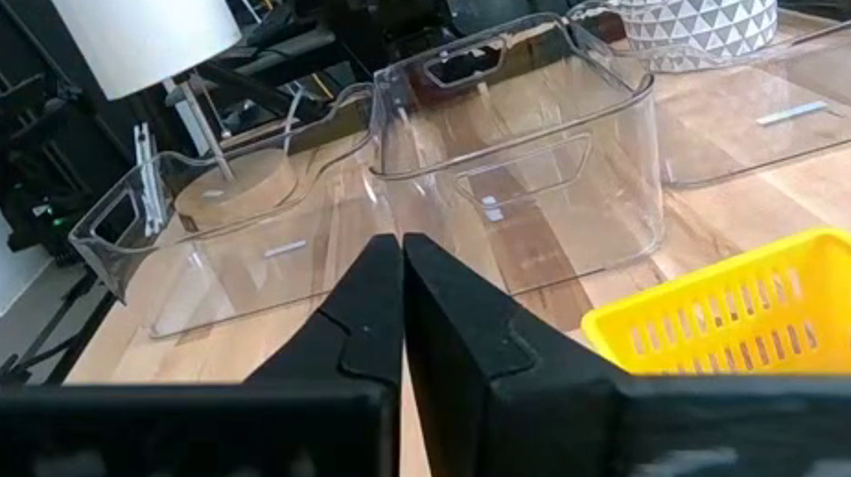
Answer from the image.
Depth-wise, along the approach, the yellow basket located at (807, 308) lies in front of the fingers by 12.7 cm.
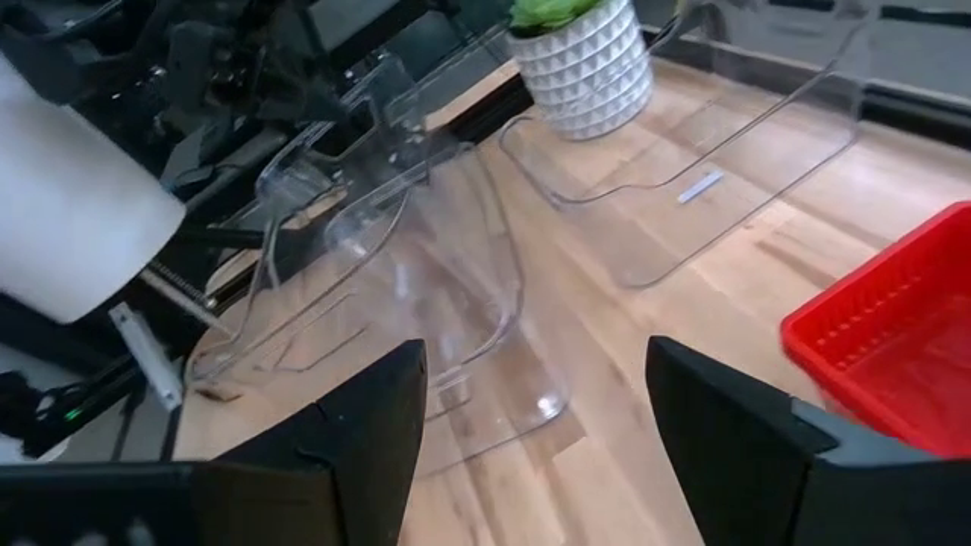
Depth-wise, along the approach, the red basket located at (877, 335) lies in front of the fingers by 14.7 cm.
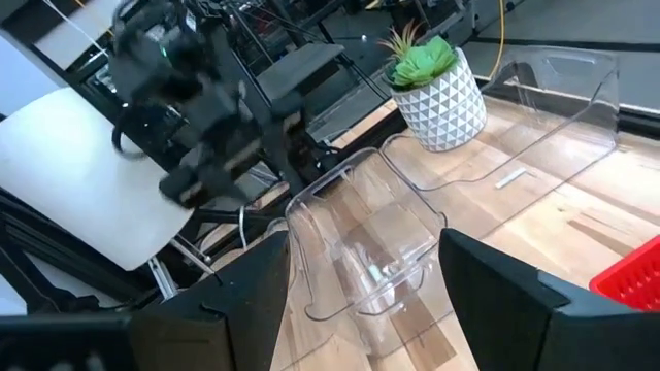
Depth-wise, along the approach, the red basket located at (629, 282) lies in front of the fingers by 11.2 cm.
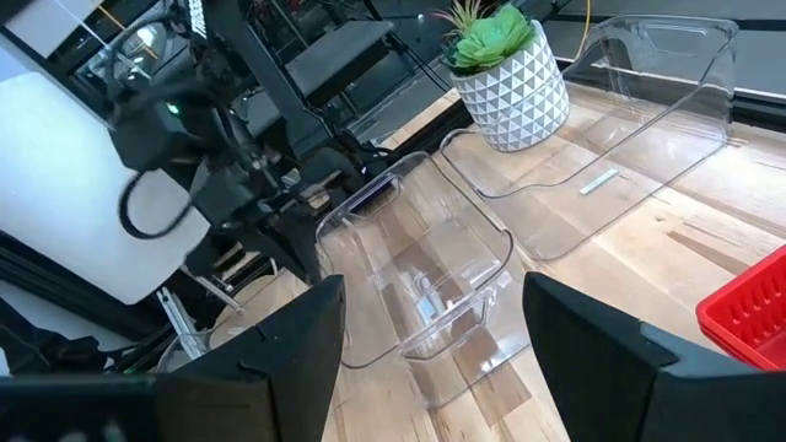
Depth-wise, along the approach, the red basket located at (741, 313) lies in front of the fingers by 11.0 cm.
